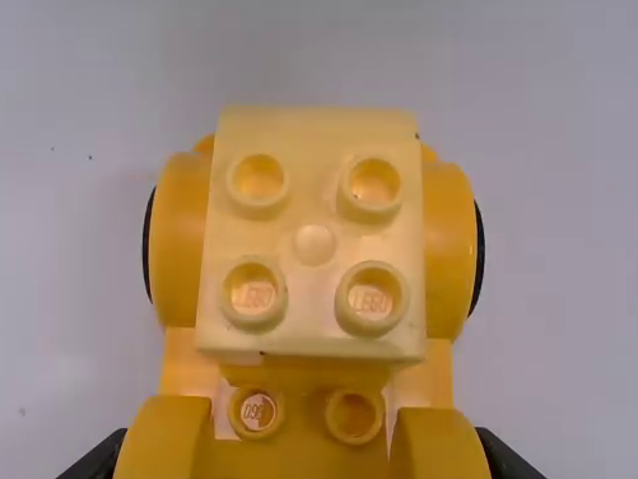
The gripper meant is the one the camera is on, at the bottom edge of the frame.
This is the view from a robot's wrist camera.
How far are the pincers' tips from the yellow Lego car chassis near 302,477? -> 0.016 m.
